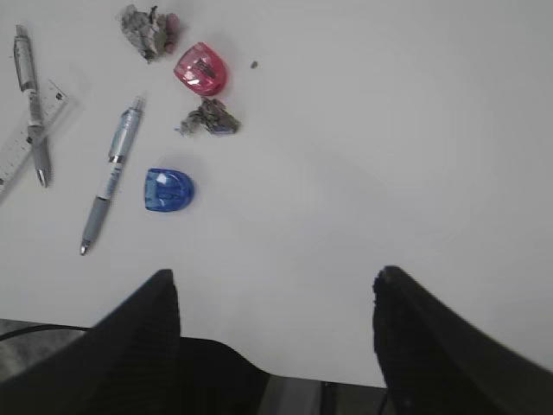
Input: left or right of the jaws: the blue pencil sharpener
Output: left
